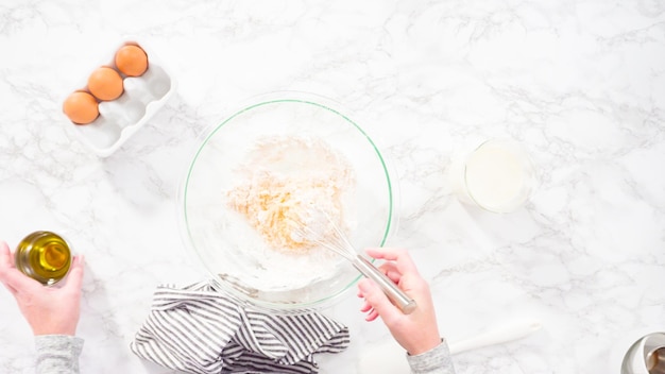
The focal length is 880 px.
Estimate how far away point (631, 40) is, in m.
1.150
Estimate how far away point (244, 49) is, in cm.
111.4
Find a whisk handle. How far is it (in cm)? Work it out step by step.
Location: (386, 285)
Opposite edges: (356, 258), (412, 310)
Size in pixels = √((412 − 356)² + (310 − 258)²) = 76 px
True size ≈ 8.4 cm
Depth = focal length × true size / size in pixels = 880 × 8.4 / 76 = 97.3 cm
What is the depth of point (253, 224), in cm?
105.6
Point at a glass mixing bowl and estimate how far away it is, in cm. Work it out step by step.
Location: (242, 239)
Opposite edges: (238, 299), (327, 99)
Size in pixels = √((327 − 238)² + (299 − 99)²) = 219 px
True size ≈ 26.3 cm
Depth = focal length × true size / size in pixels = 880 × 26.3 / 219 = 105.7 cm
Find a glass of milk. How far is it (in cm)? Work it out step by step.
Location: (496, 176)
Opposite edges: (456, 191), (532, 165)
Size in pixels = √((532 − 456)² + (191 − 165)²) = 80 px
True size ≈ 10.0 cm
Depth = focal length × true size / size in pixels = 880 × 10.0 / 80 = 110.0 cm
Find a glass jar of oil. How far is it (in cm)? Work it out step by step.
Location: (44, 257)
Opposite edges: (18, 245), (68, 268)
Size in pixels = √((68 − 18)² + (268 − 245)²) = 55 px
True size ≈ 6.7 cm
Depth = focal length × true size / size in pixels = 880 × 6.7 / 55 = 107.2 cm
